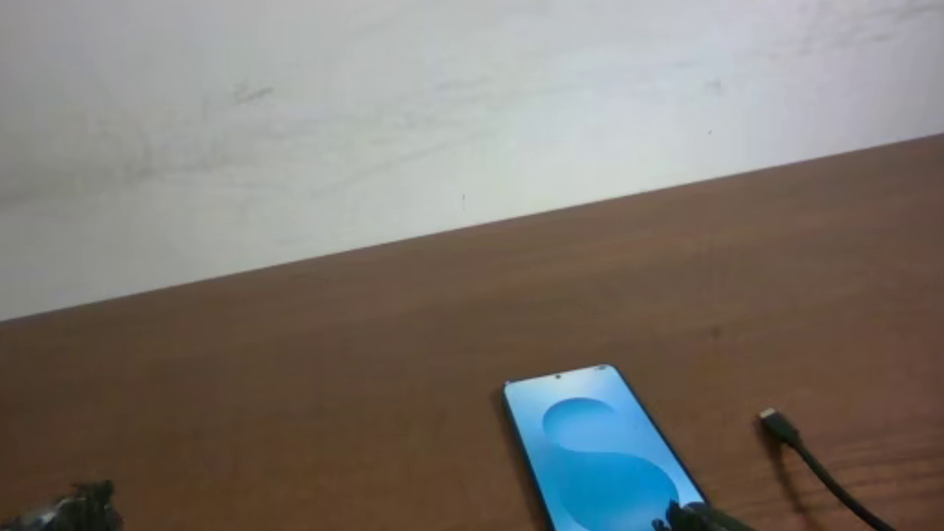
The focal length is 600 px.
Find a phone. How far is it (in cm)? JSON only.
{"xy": [611, 476], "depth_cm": 30.4}
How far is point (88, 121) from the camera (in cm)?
54.0
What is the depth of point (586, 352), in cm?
41.3
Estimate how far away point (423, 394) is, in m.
0.403
